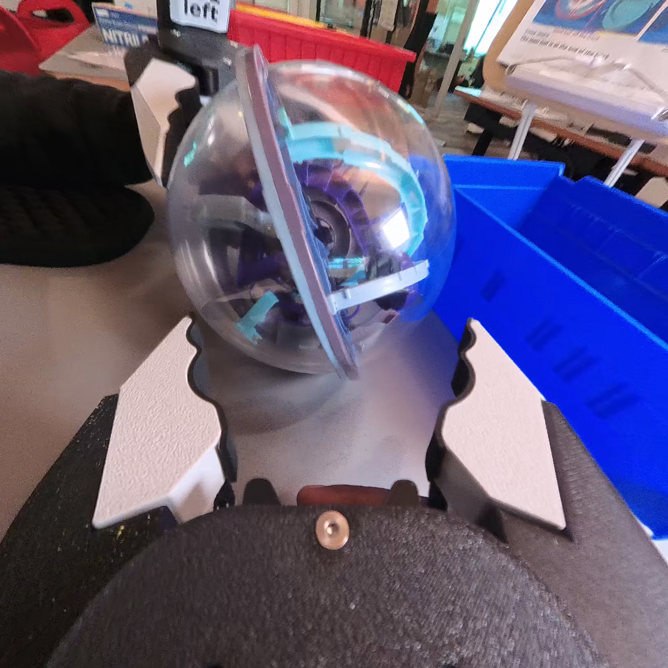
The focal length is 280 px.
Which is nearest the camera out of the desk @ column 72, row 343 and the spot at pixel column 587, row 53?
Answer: The desk @ column 72, row 343.
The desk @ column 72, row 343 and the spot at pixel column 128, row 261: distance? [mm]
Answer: Approx. 95 millimetres.
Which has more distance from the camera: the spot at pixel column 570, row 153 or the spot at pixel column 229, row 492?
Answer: The spot at pixel column 570, row 153.
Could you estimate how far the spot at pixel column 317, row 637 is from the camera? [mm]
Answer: Approx. 39 millimetres.
